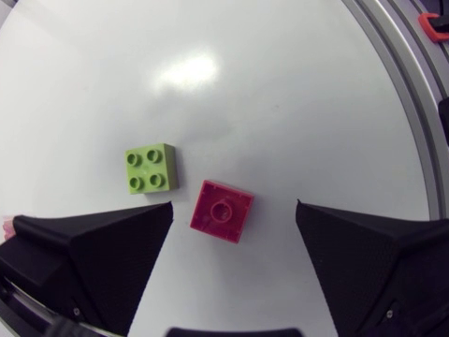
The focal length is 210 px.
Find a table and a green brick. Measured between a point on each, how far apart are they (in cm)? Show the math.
Table: pixel (224, 85), depth ~ 15.3 cm
Green brick: pixel (151, 168), depth ~ 13.4 cm
Difference in the image plane ~ 7.8 cm
Depth difference = 15.3 - 13.4 = 1.9 cm
Straight-line distance = sqrt(difference in the image plane**2 + depth difference**2) = sqrt(7.8**2 + 1.9**2) = 8.0 cm
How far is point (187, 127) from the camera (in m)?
0.153
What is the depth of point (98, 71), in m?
0.166
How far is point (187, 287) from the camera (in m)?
0.143
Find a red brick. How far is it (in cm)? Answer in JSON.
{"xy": [222, 211], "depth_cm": 12.9}
